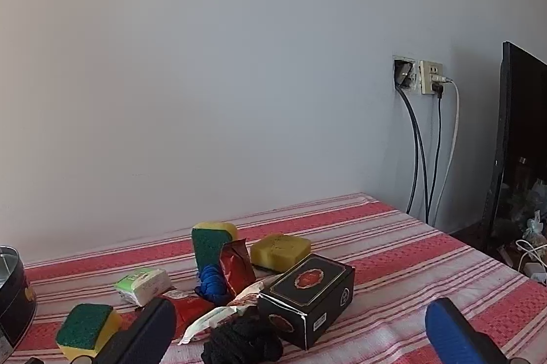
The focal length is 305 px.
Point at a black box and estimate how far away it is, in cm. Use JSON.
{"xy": [308, 304], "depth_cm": 26.4}
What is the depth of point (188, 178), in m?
0.506
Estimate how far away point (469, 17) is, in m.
0.655
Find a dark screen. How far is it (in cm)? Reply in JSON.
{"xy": [538, 145], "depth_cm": 67.3}
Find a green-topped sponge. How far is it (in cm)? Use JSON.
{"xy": [88, 328], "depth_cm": 23.9}
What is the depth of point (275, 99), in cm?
52.5
